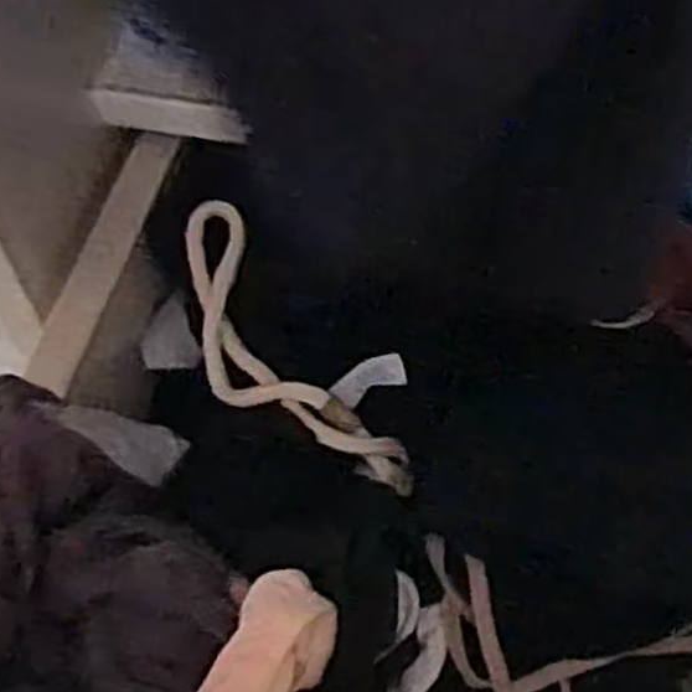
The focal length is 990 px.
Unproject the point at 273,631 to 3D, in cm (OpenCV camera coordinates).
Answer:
(-2.4, 10.0, 34.7)

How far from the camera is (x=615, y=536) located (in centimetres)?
40.1

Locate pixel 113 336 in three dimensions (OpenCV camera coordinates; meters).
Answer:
(-0.097, -0.003, 0.458)

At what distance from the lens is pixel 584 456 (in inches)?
16.07

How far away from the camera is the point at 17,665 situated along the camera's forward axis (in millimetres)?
365

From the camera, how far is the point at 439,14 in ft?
1.321

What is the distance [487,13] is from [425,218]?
0.281ft

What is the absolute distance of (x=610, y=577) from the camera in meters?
0.398

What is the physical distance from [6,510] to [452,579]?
6.58 inches

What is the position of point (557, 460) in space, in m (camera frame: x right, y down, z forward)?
(0.090, 0.049, 0.408)

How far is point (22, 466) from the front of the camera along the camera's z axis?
0.381 meters

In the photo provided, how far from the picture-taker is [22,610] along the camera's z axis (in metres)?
0.371

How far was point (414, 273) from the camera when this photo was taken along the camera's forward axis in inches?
16.95

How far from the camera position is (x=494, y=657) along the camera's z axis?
1.271 ft
